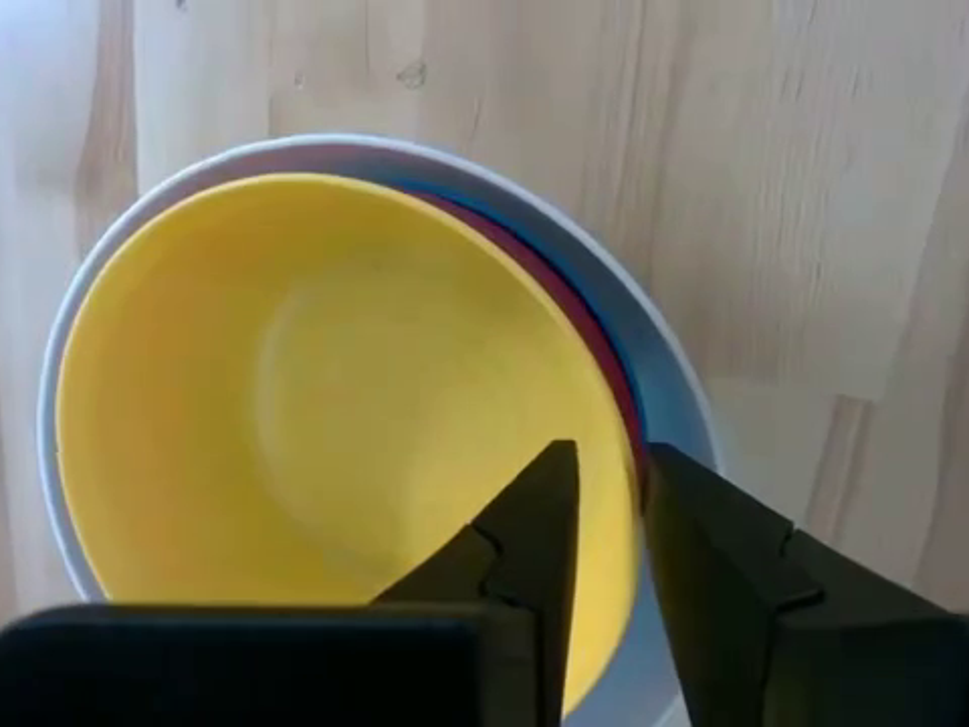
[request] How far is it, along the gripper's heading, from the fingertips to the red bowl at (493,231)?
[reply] It's 24 millimetres.
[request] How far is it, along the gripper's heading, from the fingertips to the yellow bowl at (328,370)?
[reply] It's 37 millimetres.
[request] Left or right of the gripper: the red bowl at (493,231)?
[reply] From what I can see, left.
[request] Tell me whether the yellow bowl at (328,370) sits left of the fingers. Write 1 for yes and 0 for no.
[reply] 1
